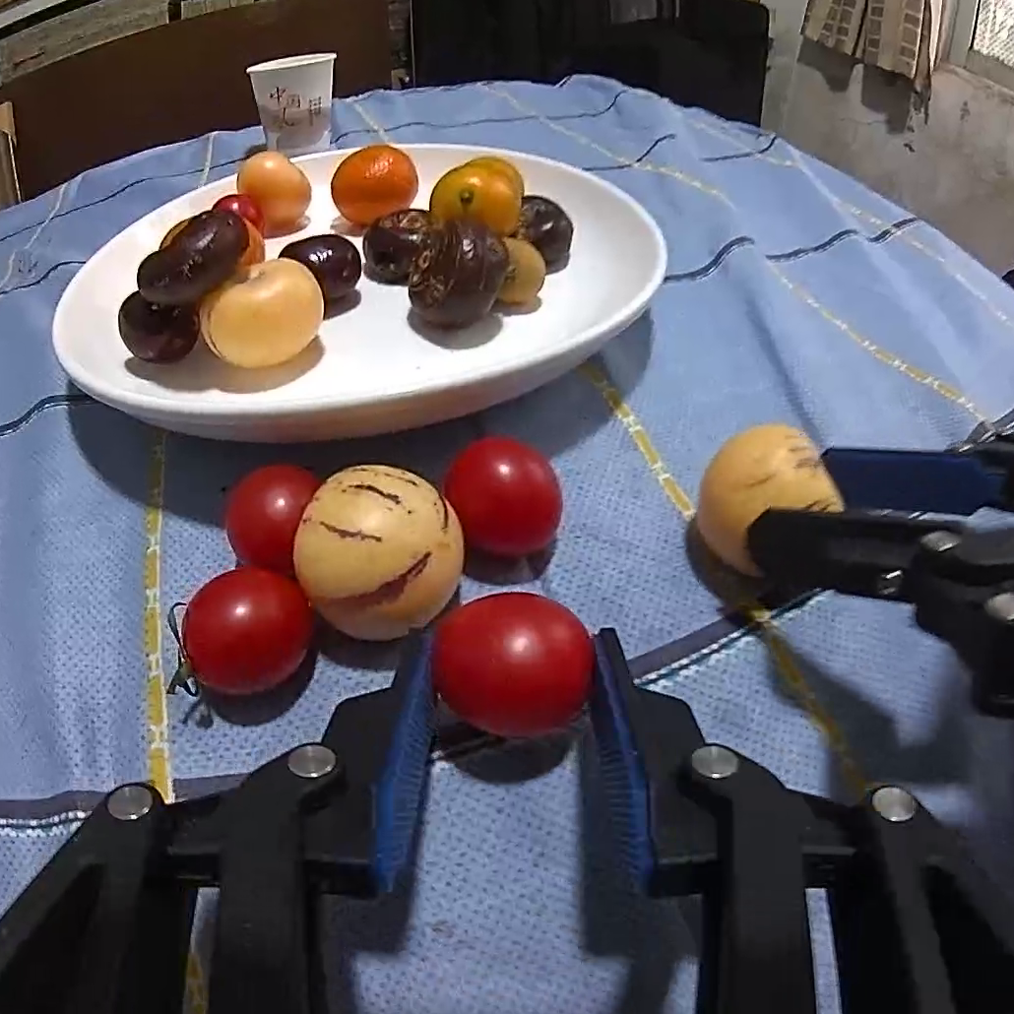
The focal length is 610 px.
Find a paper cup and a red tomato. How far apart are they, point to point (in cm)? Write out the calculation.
Paper cup: pixel (291, 88), depth ≈ 36.5 cm
Red tomato: pixel (510, 657), depth ≈ 10.7 cm
Offset in the image plane ≈ 38.3 cm
Depth offset = 36.5 − 10.7 = 25.8 cm
Total distance = √(offset in the image plane² + depth offset²) = √(38.3² + 25.8²) = 46.2 cm
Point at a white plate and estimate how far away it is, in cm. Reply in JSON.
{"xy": [619, 243], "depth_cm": 24.7}
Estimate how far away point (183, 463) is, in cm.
18.0
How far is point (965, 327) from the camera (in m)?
0.267
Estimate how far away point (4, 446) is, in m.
0.182
